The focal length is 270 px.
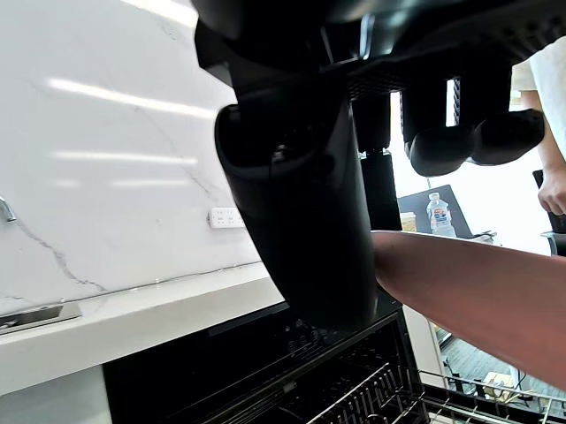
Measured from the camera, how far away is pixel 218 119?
6.1cm

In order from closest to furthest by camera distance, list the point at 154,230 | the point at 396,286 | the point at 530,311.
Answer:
the point at 530,311 → the point at 396,286 → the point at 154,230

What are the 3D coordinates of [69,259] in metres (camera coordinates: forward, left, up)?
(0.493, 0.405, -0.081)

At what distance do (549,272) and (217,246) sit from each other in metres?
0.66

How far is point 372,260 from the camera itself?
77 mm

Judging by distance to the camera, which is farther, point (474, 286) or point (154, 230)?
point (154, 230)

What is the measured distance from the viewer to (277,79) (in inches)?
1.82

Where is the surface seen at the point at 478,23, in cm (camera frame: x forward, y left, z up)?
(5.1, -3.7, 3.7)

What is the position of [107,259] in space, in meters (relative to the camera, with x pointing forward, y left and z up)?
(0.530, 0.359, -0.087)

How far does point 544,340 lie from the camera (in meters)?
0.07

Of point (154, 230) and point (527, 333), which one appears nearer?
point (527, 333)

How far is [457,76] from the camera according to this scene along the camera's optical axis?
92 mm

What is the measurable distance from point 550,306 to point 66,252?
64.1cm

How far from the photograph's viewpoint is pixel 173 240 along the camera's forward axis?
2.030 feet

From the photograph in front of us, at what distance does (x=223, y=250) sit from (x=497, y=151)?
0.64 meters

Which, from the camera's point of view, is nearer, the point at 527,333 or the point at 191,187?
the point at 527,333

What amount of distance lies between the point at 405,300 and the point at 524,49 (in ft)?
0.27

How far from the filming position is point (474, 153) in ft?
0.34

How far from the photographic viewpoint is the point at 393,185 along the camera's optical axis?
0.423 feet

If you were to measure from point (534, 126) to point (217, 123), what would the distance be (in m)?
0.11

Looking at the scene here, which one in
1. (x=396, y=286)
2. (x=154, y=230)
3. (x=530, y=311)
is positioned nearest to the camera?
(x=530, y=311)

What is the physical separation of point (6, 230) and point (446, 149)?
25.37 inches

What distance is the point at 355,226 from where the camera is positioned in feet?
0.20
